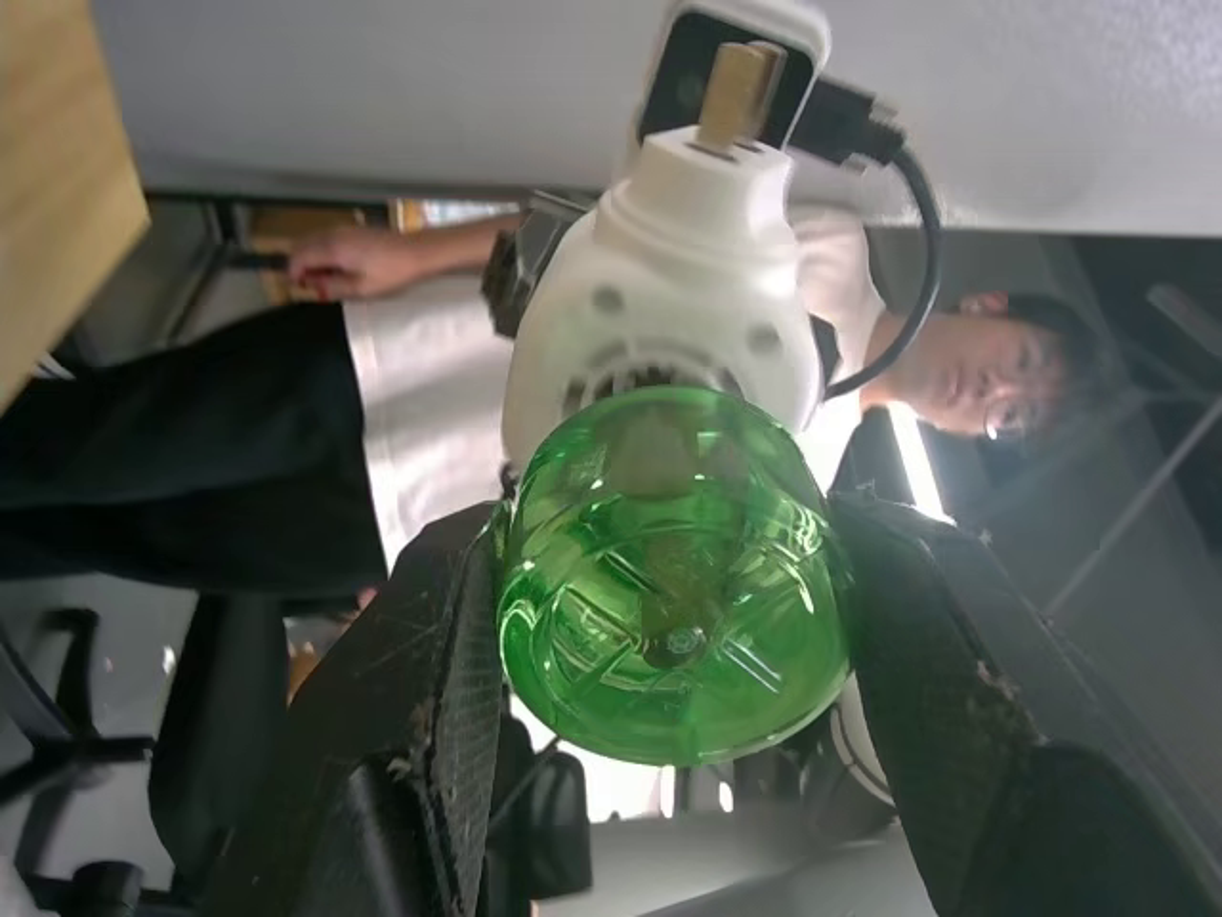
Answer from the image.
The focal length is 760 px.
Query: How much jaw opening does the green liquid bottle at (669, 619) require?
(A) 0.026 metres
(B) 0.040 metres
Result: B
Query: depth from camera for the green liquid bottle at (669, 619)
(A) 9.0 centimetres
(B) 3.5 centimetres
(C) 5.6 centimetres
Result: A
